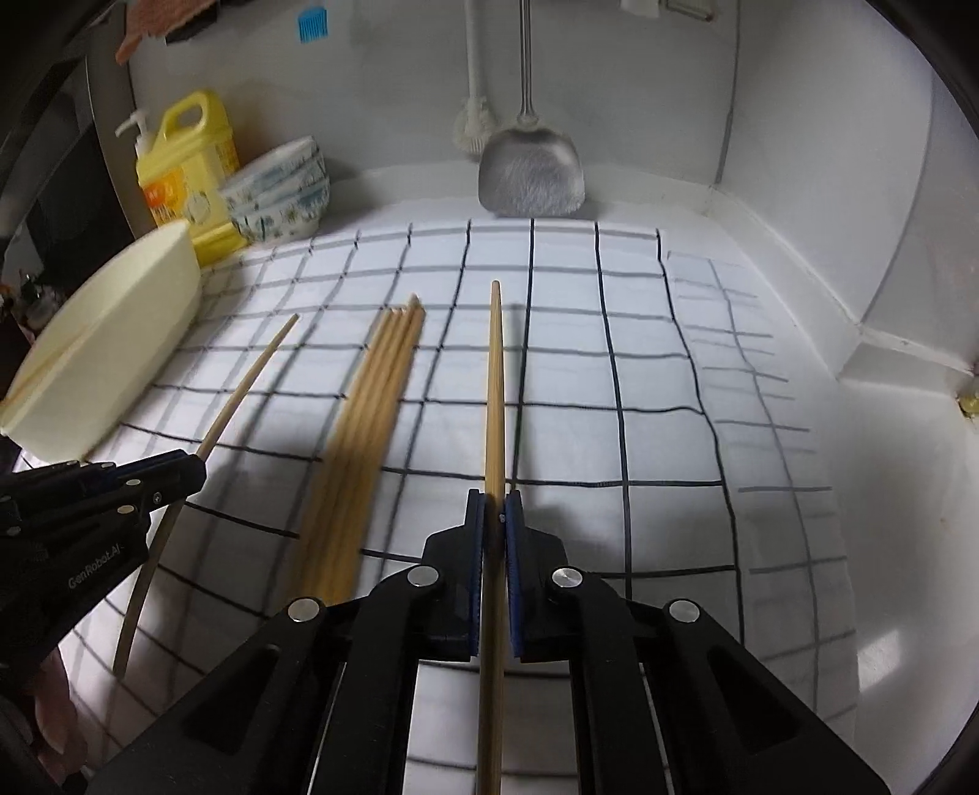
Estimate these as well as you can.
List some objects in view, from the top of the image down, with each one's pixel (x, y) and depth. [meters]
- white brush: [475, 124]; 0.293 m
- metal spatula: [528, 169]; 0.271 m
- patterned ceramic bowl: [241, 191]; 0.244 m
- patterned ceramic bowl: [299, 214]; 0.295 m
- checkered cloth: [656, 427]; 0.164 m

